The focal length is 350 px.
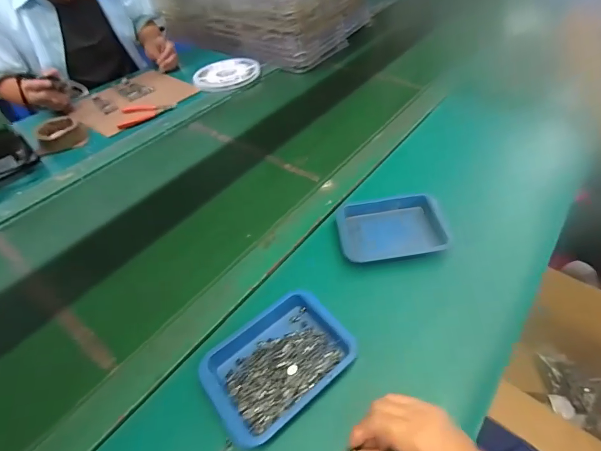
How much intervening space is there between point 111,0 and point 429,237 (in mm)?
1105

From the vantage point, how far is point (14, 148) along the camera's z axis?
28.04 inches

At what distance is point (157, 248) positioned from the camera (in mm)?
521

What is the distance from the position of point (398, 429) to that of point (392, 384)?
208mm

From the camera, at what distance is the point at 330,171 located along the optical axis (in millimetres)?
635

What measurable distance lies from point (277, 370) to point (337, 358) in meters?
0.070

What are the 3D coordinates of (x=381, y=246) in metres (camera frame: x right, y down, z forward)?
(0.127, 0.033, 0.532)

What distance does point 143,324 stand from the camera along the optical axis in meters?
0.480

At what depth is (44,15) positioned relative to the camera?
3.046 ft

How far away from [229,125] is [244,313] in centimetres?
69.8

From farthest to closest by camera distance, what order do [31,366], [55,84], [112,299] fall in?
[55,84]
[31,366]
[112,299]

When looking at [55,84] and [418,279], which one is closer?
[418,279]

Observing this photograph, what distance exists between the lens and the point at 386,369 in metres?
0.497

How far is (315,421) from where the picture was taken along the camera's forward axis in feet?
1.174

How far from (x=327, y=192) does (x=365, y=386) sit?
1.003ft

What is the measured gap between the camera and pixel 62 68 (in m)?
1.010

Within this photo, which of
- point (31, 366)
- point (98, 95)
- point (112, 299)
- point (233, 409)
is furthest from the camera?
point (98, 95)

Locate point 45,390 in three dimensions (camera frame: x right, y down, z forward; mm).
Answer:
(-389, 253, 557)

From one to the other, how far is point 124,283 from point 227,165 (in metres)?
0.341

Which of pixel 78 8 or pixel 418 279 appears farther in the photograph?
pixel 78 8

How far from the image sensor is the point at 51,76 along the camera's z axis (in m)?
0.831

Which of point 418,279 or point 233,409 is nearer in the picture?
point 233,409

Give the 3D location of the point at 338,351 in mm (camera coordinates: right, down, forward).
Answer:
(46, 147, 402)
